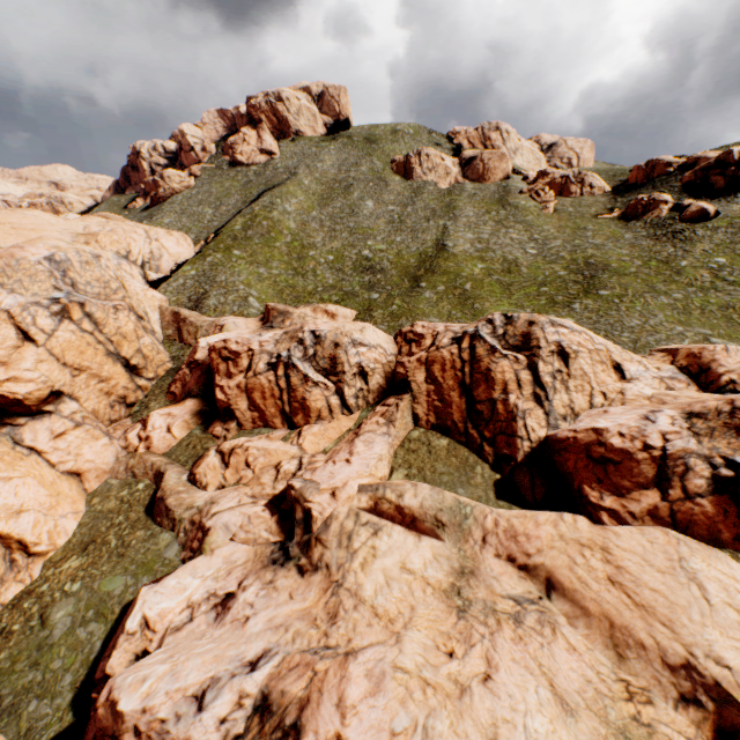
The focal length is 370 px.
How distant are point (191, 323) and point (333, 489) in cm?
3204

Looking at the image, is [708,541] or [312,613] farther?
[708,541]

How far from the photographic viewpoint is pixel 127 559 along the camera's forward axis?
23.8 meters

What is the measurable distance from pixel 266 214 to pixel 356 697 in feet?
222

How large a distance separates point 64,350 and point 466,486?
1331 inches

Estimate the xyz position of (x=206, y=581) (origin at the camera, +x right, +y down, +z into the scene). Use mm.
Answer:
(-9016, 11629, 20391)

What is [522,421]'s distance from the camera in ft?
83.9

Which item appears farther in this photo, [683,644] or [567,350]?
[567,350]

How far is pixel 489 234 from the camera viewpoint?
58312 mm

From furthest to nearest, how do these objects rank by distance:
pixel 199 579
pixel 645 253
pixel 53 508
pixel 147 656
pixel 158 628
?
pixel 645 253
pixel 53 508
pixel 199 579
pixel 158 628
pixel 147 656

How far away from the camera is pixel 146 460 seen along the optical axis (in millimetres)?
30531

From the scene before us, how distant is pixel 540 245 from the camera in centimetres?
5475

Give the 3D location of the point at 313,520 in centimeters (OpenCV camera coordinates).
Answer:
(-325, 876, 2147)

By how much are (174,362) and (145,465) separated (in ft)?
51.5

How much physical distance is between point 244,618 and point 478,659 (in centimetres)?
1049

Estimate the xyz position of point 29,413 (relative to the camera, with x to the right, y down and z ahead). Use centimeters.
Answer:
(-2669, 340, 2900)

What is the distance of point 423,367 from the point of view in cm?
3120

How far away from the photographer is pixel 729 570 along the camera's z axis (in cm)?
1655

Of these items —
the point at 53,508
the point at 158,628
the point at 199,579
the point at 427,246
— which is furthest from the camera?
the point at 427,246

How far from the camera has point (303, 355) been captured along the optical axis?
32594mm

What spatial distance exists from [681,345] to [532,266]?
22771mm

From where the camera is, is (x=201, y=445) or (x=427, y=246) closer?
(x=201, y=445)

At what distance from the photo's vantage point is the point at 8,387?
2730 cm
